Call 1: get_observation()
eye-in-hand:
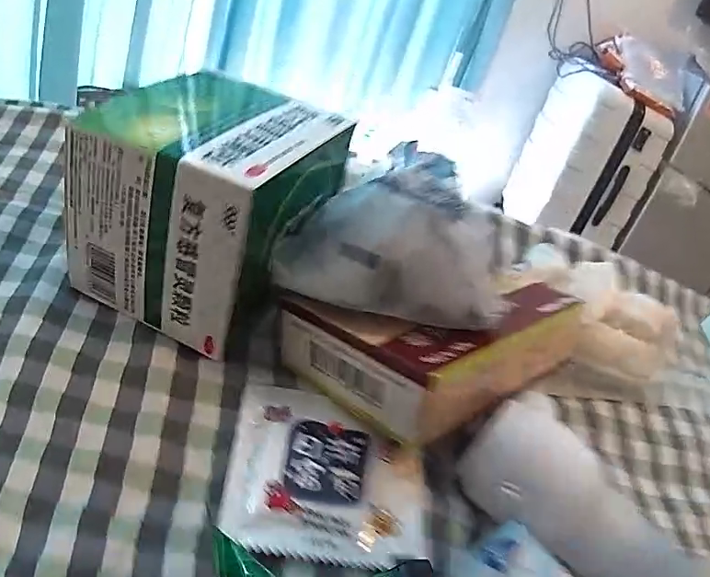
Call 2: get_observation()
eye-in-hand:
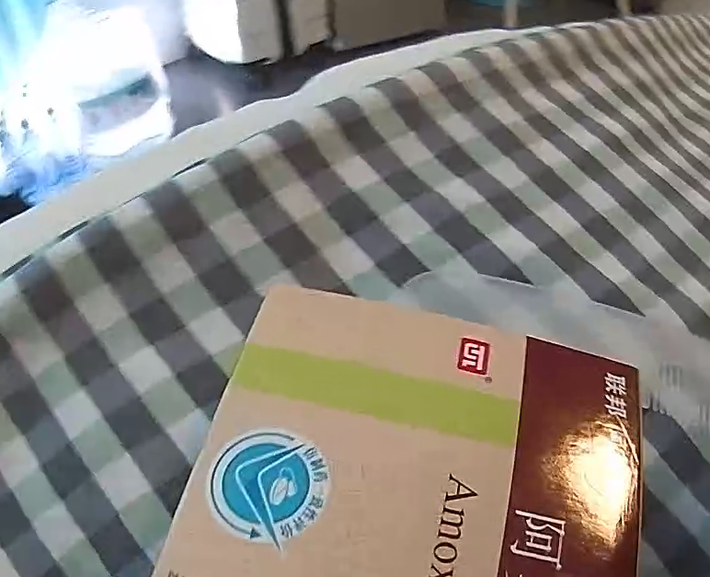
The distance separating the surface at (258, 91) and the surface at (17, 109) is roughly 590 millimeters.
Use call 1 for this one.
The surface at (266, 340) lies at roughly 221 millimeters from the camera.
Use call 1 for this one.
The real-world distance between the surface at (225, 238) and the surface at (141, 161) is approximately 40 millimeters.
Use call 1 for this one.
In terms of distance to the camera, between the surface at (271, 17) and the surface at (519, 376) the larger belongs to the surface at (271, 17).
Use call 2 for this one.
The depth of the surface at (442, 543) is 77 millimeters.
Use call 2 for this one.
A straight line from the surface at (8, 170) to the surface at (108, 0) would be 439 millimeters long.
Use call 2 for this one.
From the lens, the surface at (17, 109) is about 1072 millimeters away.
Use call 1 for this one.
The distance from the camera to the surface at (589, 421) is 253 millimeters.
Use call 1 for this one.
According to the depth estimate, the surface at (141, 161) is 177 millimeters from the camera.
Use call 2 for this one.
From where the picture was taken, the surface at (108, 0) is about 1076 millimeters away.
